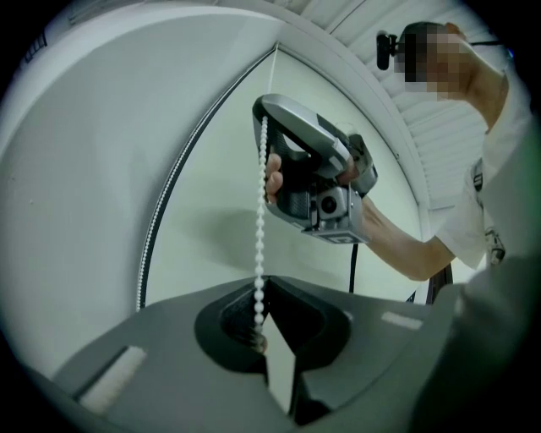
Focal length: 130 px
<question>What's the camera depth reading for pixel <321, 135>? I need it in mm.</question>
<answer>94 millimetres</answer>
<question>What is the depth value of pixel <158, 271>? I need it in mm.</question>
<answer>158 millimetres</answer>
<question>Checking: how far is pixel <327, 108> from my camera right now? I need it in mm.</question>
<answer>494 millimetres</answer>
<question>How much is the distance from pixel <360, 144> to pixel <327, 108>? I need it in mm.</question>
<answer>611 millimetres</answer>
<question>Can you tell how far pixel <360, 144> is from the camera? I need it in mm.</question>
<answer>119 millimetres</answer>
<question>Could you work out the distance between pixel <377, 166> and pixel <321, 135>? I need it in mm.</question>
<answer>848 millimetres</answer>
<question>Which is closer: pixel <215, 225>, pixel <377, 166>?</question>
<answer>Pixel <215, 225></answer>
